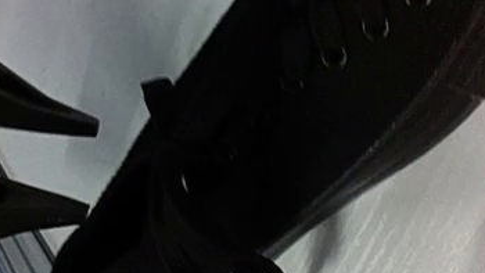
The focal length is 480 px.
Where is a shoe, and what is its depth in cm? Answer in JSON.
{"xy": [377, 18], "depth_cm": 13.2}
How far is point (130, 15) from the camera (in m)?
0.284
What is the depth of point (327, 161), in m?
0.152
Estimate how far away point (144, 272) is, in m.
0.186
